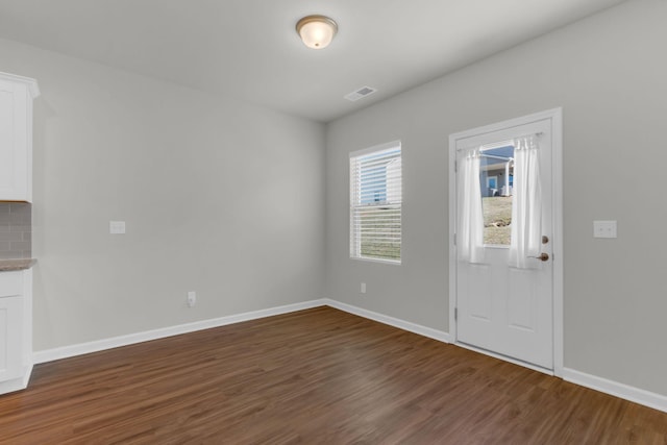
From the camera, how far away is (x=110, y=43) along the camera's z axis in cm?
296

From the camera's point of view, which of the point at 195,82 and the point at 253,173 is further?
the point at 253,173

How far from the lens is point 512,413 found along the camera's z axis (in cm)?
221

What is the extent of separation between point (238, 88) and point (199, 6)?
57.6 inches

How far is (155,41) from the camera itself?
2928 mm

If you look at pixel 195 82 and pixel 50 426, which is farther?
pixel 195 82

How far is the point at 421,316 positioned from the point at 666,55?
2.98 metres

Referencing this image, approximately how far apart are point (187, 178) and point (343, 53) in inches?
88.7

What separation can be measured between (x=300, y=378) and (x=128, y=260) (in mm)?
2246

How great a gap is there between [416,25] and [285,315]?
371 centimetres

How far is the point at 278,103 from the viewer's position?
14.5 ft

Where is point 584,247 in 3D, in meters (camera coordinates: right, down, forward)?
(1.97, 0.20, 2.61)

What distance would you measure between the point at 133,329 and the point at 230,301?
1085 millimetres

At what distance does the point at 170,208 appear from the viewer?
3.79 metres

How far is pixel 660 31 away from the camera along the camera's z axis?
89.9 inches

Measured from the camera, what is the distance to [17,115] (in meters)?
2.62

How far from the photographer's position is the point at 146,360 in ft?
10.2

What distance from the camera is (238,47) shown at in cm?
303

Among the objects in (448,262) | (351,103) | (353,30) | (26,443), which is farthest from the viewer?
(351,103)

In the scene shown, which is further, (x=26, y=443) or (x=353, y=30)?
(x=353, y=30)

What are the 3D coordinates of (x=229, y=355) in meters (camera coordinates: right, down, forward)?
(-0.99, 1.28, 3.18)

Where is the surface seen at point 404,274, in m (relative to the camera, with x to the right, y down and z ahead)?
(0.86, 0.63, 4.01)

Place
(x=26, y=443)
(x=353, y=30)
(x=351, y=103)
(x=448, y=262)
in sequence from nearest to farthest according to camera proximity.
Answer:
(x=26, y=443), (x=353, y=30), (x=448, y=262), (x=351, y=103)
